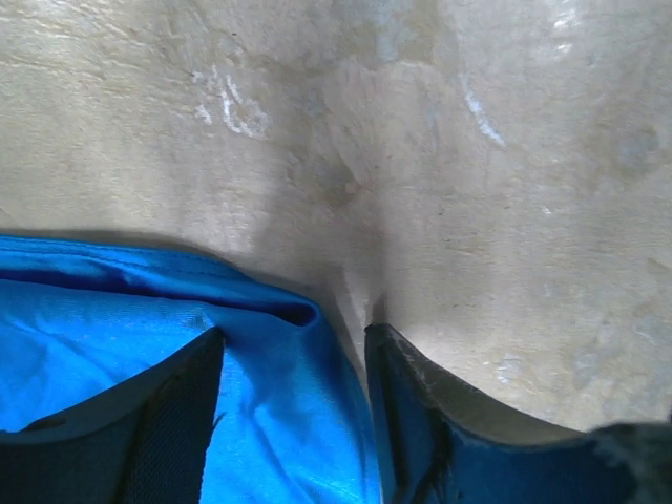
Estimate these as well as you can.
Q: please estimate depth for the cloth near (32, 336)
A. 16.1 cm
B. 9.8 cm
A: A.
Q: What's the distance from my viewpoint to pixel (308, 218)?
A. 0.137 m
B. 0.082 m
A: A.
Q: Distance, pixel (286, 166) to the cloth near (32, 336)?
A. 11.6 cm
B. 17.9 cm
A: A.
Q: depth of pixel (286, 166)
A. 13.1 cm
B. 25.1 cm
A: A.
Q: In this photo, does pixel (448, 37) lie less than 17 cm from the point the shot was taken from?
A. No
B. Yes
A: B.
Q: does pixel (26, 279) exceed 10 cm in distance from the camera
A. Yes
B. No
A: A.
